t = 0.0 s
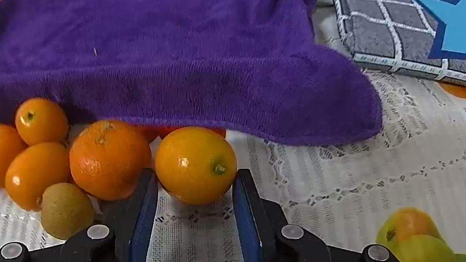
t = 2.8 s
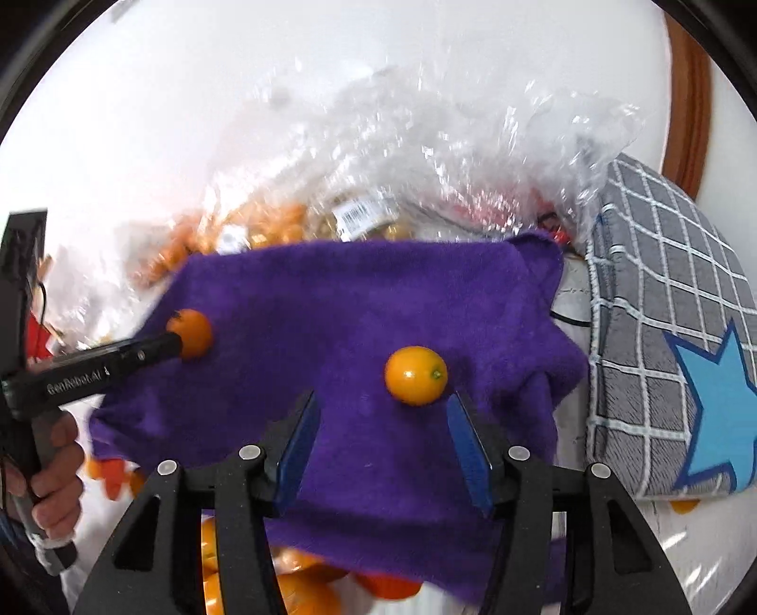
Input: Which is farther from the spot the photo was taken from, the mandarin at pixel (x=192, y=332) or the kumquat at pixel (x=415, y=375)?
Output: The mandarin
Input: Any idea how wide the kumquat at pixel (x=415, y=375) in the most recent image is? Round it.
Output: Roughly 0.03 m
